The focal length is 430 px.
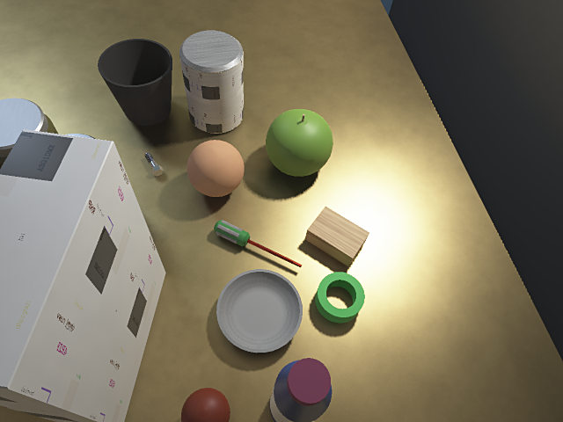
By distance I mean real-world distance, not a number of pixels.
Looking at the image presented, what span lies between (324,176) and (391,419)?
0.943 feet

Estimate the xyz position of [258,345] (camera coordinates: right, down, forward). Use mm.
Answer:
(-23, 133, 428)

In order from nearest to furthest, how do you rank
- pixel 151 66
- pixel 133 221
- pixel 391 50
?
pixel 133 221, pixel 151 66, pixel 391 50

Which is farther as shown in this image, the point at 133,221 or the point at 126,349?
the point at 126,349

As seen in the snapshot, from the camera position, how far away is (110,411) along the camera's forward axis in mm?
351

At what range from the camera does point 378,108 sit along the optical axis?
0.625 m

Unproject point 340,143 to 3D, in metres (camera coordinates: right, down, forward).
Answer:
(0.081, -0.091, 0.585)

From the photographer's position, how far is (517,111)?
2.160 ft

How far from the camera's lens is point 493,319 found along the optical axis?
18.44 inches

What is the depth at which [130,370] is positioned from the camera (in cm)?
39.0

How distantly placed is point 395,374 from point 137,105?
428mm

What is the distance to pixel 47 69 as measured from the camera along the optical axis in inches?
24.46

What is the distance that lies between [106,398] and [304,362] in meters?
0.161

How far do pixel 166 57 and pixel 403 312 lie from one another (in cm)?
42.0

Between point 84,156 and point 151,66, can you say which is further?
point 151,66

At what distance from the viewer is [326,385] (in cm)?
29.9

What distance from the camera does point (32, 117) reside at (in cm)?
43.0
